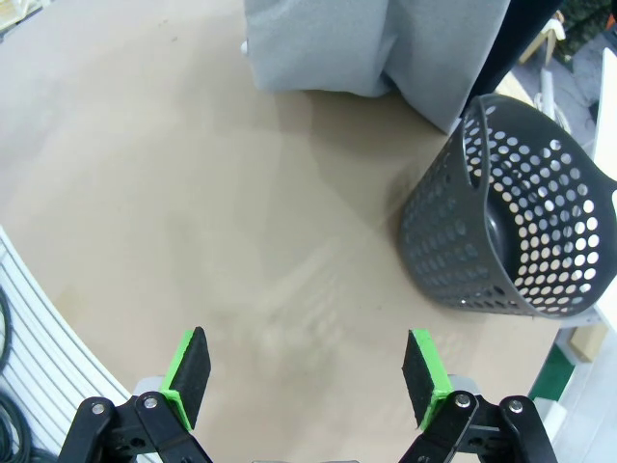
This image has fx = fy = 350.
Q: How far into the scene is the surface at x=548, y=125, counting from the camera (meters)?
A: 0.326
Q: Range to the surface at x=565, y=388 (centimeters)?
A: 131.8
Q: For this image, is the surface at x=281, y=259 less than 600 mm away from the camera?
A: Yes
